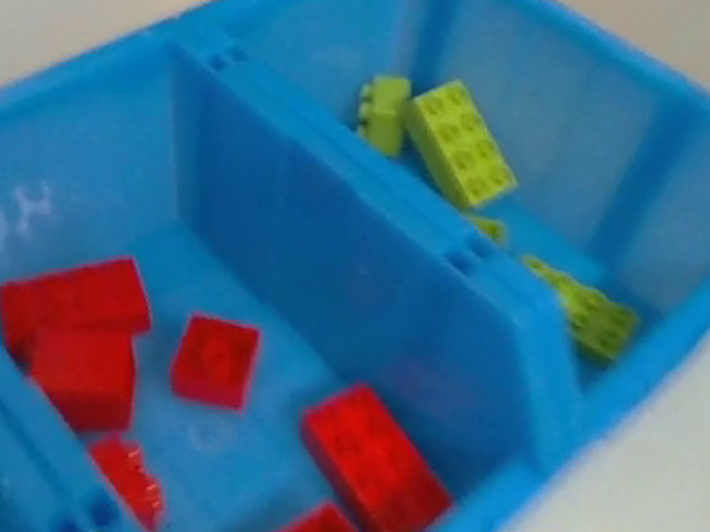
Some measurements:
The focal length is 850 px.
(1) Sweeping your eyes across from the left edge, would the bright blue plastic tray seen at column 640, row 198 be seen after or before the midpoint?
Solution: After.
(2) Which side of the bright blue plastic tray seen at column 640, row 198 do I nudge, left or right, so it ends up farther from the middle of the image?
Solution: Left.
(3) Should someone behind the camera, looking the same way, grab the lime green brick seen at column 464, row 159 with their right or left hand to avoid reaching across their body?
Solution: Right.
